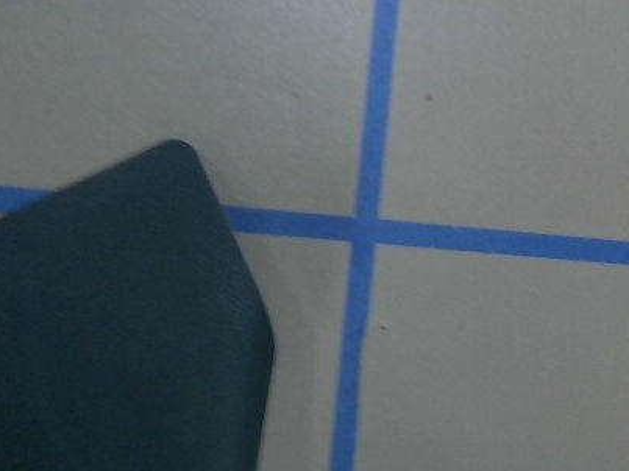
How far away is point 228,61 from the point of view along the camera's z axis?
281mm

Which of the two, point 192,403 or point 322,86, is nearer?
point 192,403

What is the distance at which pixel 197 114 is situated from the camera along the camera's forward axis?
0.278 metres

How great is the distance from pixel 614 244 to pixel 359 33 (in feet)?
0.446

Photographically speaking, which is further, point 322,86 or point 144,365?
point 322,86

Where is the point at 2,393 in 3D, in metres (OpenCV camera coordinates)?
(-0.113, 0.058, 0.257)

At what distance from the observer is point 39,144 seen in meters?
0.268

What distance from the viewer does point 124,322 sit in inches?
10.33

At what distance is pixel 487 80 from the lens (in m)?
0.296

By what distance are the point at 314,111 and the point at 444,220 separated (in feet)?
0.222

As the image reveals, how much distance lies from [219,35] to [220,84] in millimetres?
20

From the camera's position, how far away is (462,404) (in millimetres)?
289

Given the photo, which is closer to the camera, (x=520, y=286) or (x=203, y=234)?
(x=203, y=234)

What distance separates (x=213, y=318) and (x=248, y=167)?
0.060 meters

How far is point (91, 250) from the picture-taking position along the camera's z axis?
10.35 inches

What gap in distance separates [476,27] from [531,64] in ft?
0.090

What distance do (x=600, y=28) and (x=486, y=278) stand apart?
4.55 inches

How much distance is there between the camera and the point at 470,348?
0.291 meters

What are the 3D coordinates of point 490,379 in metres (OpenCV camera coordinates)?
(0.071, 0.058, 0.292)

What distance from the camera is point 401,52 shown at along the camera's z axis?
292 mm

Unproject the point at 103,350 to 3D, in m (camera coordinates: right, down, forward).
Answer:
(-0.077, 0.042, 0.261)
